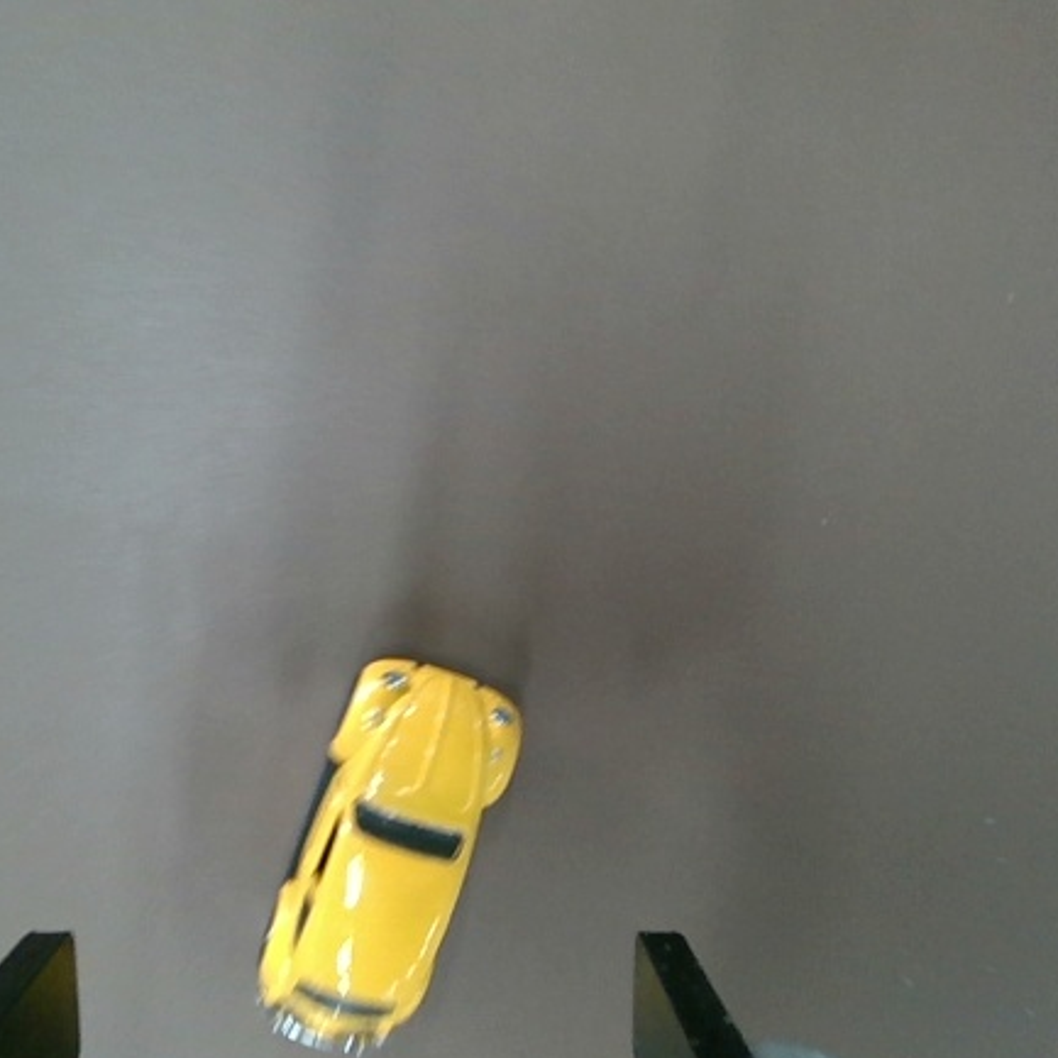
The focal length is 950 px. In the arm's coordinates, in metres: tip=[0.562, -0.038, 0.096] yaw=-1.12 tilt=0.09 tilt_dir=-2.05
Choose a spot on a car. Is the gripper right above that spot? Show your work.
Car: pixel (387, 849)
Going straight down, the gripper lands at: (360, 791)
Offset right in the image ~ 0.006 m
Offset up in the image ~ -0.013 m
Image right, in the arm's axes = (cos(yaw), sin(yaw)) = (cos(-1.12), sin(-1.12)) = (0.436, -0.900)
Image up, in the arm's axes = (-sin(yaw), cos(yaw)) = (0.900, 0.436)
Move = offset right * image right + offset up * image up = 0.006 * (0.436, -0.900) + (-0.013) * (0.900, 0.436) = (-0.009, -0.011) m
Target = tip + move = (0.562, -0.038) + (-0.009, -0.011) = (0.553, -0.049) m
Distance to move = sqrt((-0.009)**2 + (-0.011)**2) = 0.014 m
Lined up (within 0.02 m)? 0.014 < 0.02, so yes
